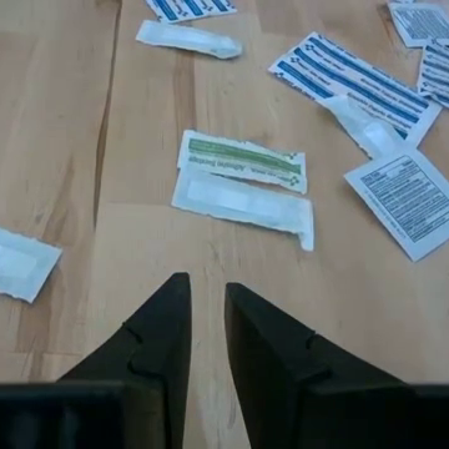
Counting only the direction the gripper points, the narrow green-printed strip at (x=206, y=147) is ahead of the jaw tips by 9.6 cm.
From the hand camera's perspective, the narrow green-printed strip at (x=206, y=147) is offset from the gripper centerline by 2.6 cm up.
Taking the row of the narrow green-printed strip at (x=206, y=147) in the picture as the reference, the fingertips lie below it.
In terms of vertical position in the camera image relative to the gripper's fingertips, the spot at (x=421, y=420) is further down.
